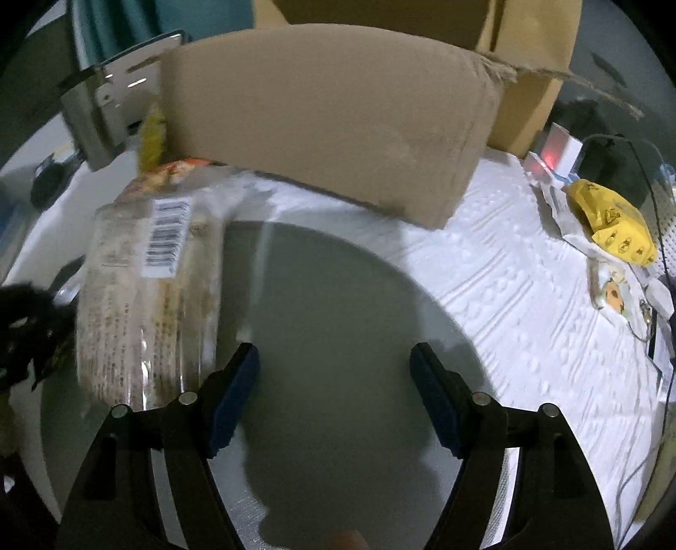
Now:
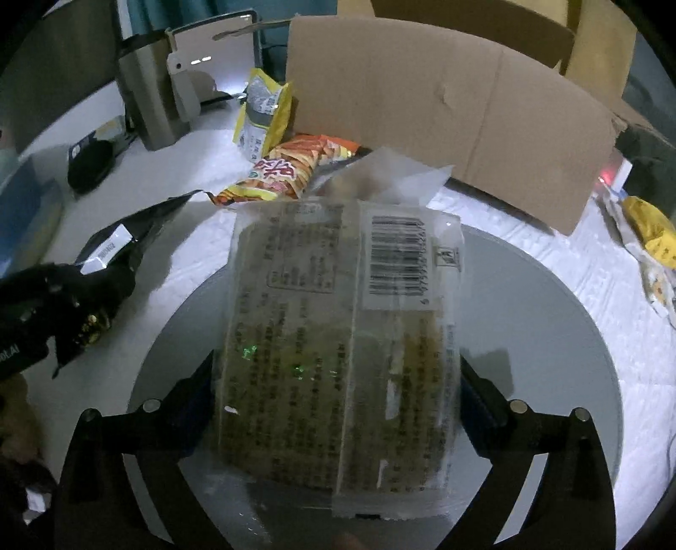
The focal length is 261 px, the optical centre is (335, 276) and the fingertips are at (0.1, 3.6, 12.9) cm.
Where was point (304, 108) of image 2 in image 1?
[175, 132]
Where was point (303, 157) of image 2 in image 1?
[156, 177]
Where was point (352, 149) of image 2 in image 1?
[204, 164]
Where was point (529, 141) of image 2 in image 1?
[353, 120]
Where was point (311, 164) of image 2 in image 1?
[160, 182]
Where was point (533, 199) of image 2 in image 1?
[372, 185]
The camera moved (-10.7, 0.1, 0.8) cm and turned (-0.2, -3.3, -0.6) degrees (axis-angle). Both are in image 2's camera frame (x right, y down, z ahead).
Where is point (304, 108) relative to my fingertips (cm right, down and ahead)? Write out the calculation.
In image 1: (175, 132)
Lens distortion: too large to triangulate
Depth ≈ 17.6 cm
Right of the camera ≈ -2.5 cm
Down from the camera ≈ -13.3 cm
From the fingertips = (right, down, depth) - fingertips = (-2.5, -13.3, 17.6) - (0.1, 3.6, 12.9) = (-2.6, -16.9, 4.7) cm
Is that point where the fingertips would close? no
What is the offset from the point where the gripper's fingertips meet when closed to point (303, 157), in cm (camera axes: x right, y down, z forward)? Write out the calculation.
In image 1: (156, 177)
Lens distortion: too large to triangulate
Depth ≈ 15.2 cm
Right of the camera ≈ -2.1 cm
Down from the camera ≈ -7.5 cm
From the fingertips = (right, down, depth) - fingertips = (-2.1, -7.5, 15.2) - (0.1, 3.6, 12.9) = (-2.2, -11.1, 2.3) cm
Is that point where the fingertips would close? no
